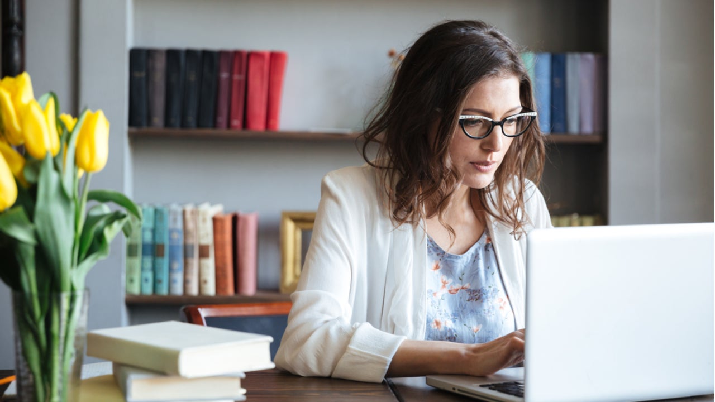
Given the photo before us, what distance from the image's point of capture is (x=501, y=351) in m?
1.07

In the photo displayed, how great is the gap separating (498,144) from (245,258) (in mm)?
1420

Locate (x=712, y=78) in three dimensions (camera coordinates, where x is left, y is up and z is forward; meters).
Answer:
(-1.39, 0.48, 2.74)

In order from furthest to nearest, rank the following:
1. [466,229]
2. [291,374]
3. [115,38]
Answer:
[115,38] > [466,229] > [291,374]

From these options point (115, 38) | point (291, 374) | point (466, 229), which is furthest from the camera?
point (115, 38)

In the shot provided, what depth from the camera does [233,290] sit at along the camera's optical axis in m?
2.65

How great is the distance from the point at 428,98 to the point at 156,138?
5.37 feet

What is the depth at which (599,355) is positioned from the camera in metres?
0.90

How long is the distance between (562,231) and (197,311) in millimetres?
1071

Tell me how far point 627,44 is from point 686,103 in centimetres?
35

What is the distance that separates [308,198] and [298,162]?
154mm

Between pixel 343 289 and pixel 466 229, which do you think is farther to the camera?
pixel 466 229

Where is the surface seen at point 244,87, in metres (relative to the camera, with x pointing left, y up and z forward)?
(0.42, 0.42, 2.62)

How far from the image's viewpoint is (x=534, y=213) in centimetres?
171

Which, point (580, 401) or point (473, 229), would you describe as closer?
point (580, 401)

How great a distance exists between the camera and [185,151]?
2820 millimetres

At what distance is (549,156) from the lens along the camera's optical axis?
296 cm

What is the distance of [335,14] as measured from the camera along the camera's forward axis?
284 centimetres

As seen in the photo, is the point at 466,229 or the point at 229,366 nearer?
the point at 229,366

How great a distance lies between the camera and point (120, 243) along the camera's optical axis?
8.51 ft

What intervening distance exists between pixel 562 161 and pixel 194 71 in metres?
1.53

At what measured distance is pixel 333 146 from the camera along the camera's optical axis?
113 inches

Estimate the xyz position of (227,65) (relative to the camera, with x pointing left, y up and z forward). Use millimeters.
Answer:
(482, 505, 2592)
